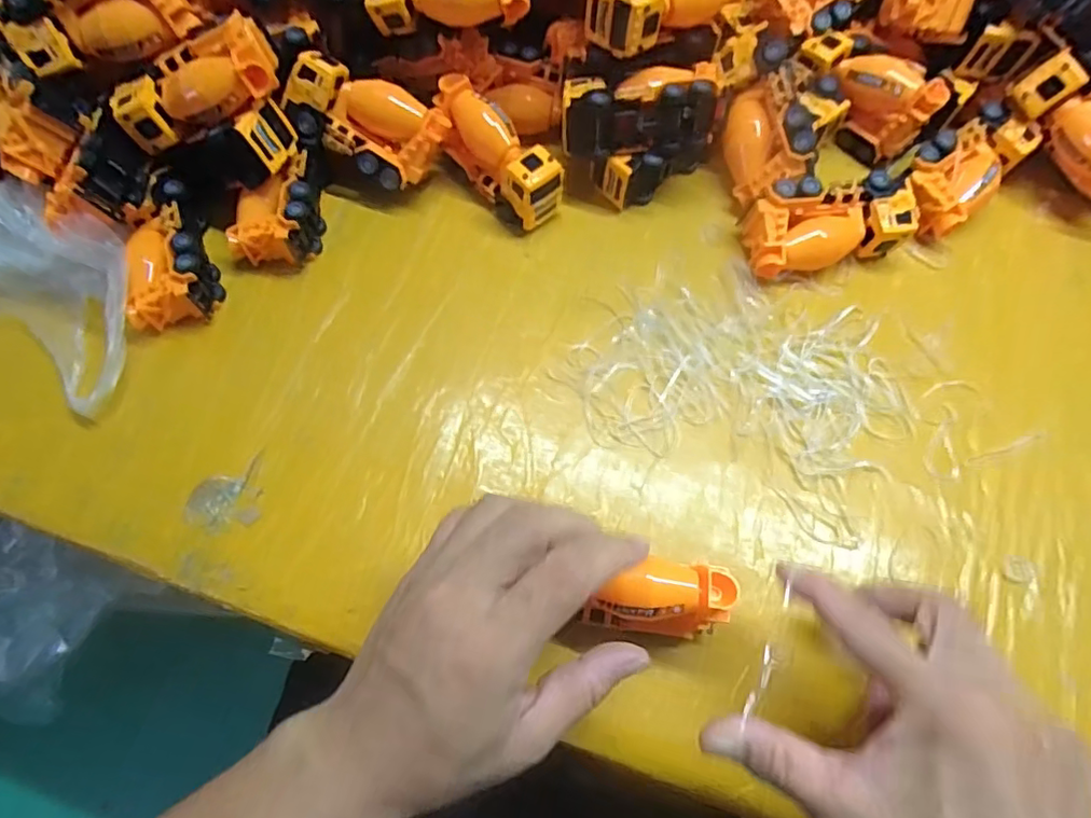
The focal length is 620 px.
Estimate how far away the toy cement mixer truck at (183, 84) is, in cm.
38.1
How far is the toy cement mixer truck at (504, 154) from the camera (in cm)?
42.0
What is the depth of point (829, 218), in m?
0.389
